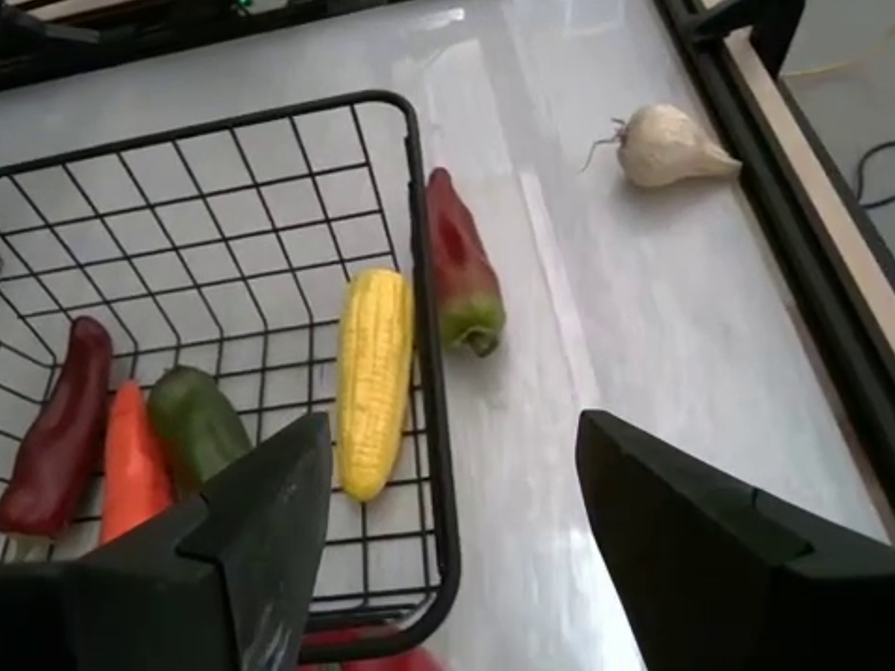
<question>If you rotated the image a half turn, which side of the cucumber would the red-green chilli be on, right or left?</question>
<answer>left</answer>
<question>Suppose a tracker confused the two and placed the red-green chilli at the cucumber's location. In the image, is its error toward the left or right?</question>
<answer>left</answer>
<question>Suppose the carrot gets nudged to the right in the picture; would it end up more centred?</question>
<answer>yes</answer>
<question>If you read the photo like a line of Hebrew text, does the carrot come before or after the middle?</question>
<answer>after</answer>
